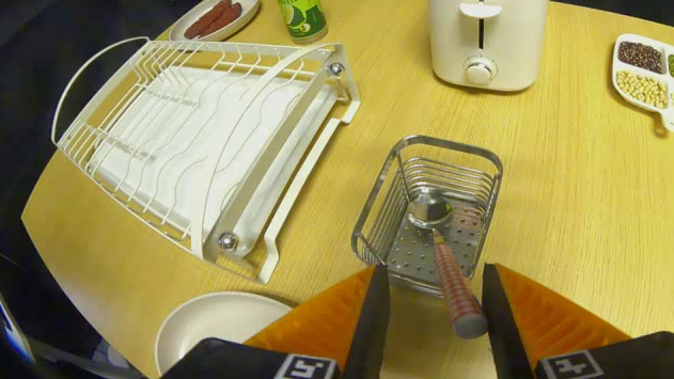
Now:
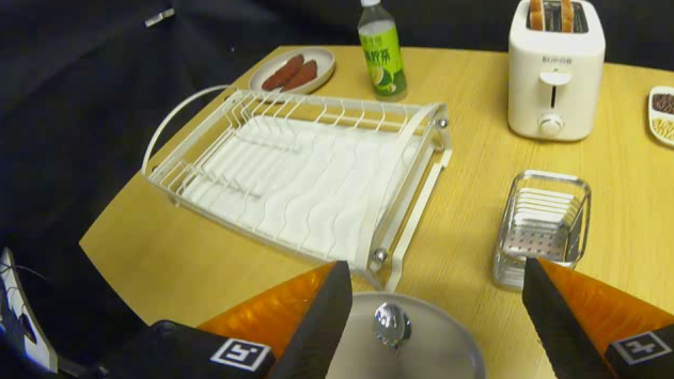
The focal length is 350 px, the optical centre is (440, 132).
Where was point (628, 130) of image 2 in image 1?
[585, 84]
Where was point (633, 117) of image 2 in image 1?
[593, 69]
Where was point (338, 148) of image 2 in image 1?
[226, 99]
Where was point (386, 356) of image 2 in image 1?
hidden
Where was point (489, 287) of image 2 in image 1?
hidden
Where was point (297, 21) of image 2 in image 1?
out of view
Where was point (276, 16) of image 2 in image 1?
out of view
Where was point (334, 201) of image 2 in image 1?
[221, 163]
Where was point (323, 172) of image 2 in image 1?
[216, 129]
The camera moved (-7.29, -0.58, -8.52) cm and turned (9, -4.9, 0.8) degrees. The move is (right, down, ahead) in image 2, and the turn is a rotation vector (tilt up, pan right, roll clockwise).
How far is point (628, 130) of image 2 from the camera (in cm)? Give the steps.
Same point in image 1: (585, 84)
Lens distortion: too large to triangulate
Depth by eye ≈ 45.1 cm
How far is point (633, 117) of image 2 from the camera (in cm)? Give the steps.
Same point in image 1: (593, 69)
Lens distortion: too large to triangulate
Depth by eye ≈ 47.1 cm
